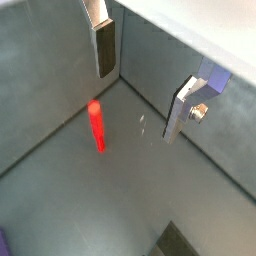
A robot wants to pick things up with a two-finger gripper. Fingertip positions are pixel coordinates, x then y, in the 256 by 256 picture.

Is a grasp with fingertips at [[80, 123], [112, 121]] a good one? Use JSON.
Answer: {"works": true}

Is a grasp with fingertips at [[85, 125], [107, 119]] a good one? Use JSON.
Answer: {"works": true}

